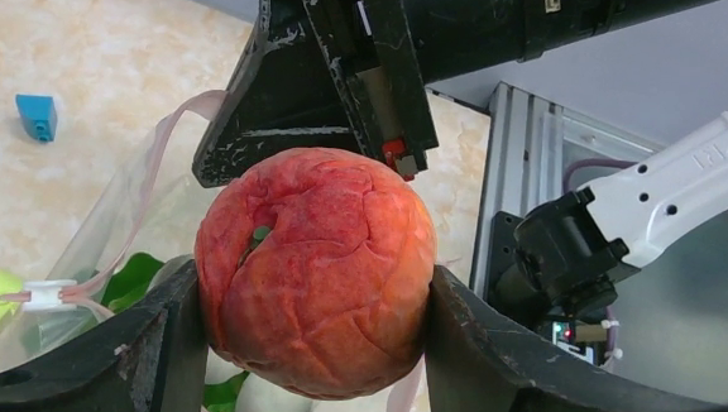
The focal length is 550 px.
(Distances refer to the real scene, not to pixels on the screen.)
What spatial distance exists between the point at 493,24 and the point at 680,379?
536 mm

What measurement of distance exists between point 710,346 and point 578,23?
0.563 m

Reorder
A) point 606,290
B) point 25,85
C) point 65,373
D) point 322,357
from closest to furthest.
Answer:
1. point 65,373
2. point 322,357
3. point 606,290
4. point 25,85

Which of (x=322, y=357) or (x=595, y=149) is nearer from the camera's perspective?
(x=322, y=357)

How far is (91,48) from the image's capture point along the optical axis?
57.0cm

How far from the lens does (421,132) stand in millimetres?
182

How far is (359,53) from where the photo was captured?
172 mm

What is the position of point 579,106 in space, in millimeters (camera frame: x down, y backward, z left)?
(-132, -751, -283)

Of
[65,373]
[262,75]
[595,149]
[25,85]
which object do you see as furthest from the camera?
[595,149]

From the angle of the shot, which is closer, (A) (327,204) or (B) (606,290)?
(A) (327,204)

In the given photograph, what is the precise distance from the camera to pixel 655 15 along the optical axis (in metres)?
0.175

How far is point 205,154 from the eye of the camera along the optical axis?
0.219 meters

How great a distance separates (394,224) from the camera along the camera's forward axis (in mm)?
121

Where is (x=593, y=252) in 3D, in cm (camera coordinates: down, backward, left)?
(3.5, -42.7, -17.1)

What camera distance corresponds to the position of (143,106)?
550 millimetres

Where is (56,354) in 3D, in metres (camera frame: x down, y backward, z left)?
(0.023, -0.082, 0.049)

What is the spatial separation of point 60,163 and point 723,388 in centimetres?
69.0

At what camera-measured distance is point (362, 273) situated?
115mm

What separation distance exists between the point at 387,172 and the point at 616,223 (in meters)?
0.340

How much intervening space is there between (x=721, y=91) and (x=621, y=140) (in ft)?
0.390

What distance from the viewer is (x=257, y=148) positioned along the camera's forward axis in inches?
8.49

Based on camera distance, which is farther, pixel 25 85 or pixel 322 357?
pixel 25 85

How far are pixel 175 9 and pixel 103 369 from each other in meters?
0.654
